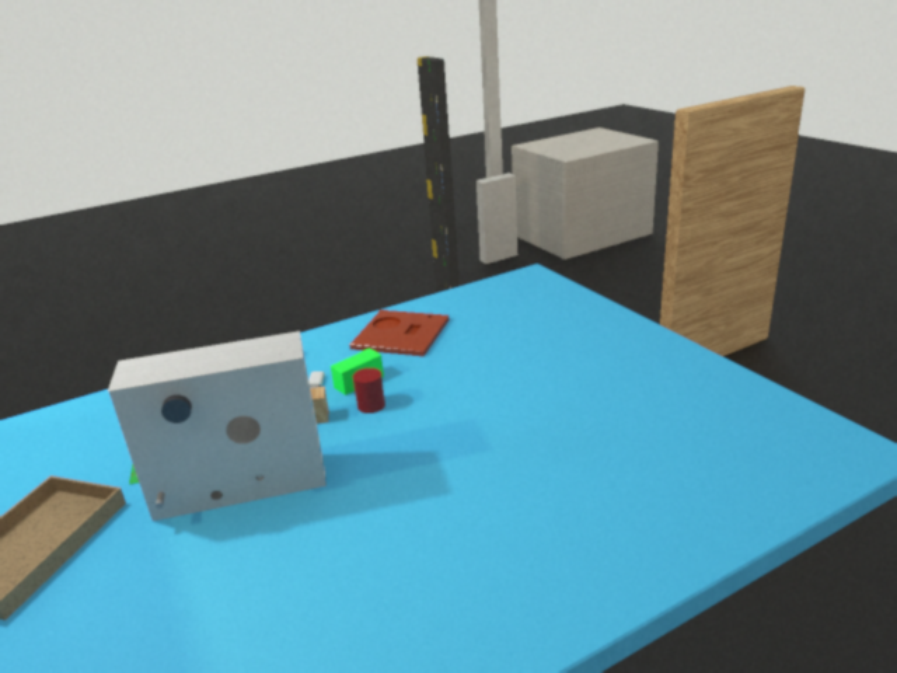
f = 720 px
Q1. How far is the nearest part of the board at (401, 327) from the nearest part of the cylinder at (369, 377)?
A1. 11.8 centimetres.

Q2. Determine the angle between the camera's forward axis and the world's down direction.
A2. 63°.

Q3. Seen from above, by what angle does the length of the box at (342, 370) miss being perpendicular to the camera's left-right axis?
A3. 51°.

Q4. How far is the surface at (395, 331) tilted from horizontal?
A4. 6°.

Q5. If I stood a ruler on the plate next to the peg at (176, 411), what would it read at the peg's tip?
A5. 0.9 centimetres.

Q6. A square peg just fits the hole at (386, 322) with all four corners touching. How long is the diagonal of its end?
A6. 4.4 centimetres.

